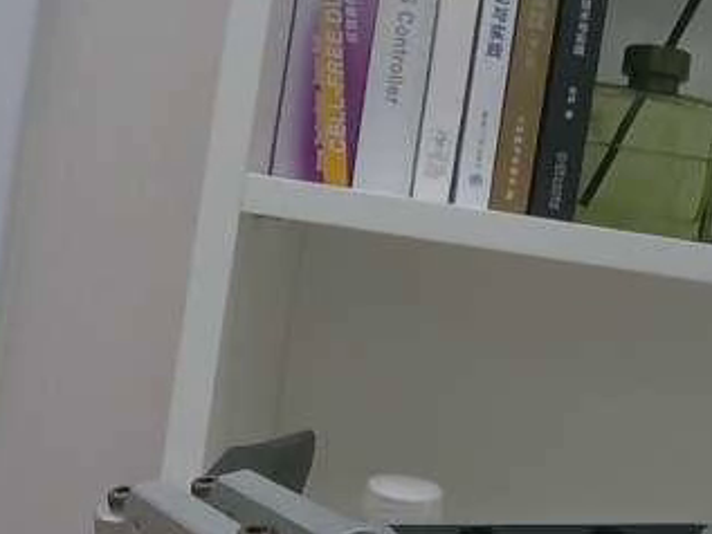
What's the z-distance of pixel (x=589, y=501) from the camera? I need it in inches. 25.5
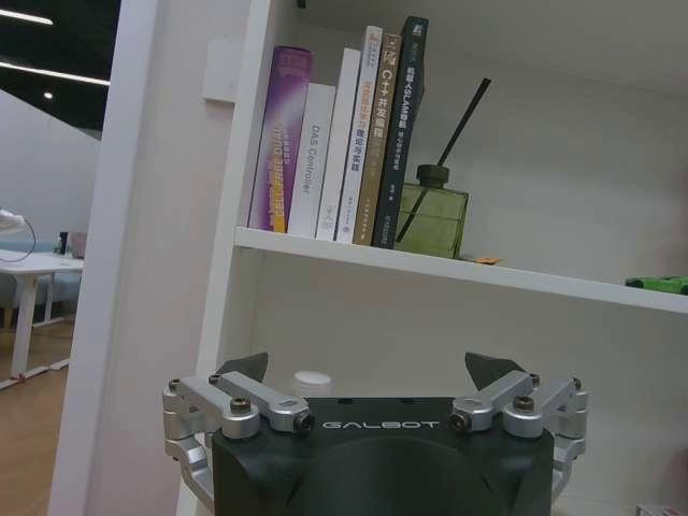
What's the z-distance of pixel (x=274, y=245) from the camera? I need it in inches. 15.8
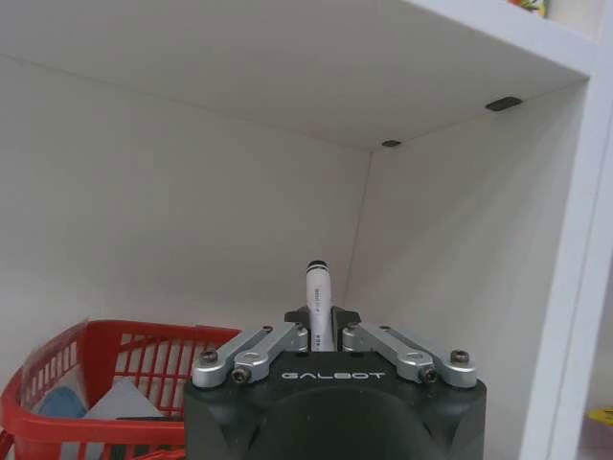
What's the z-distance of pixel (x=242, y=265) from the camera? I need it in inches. 15.5
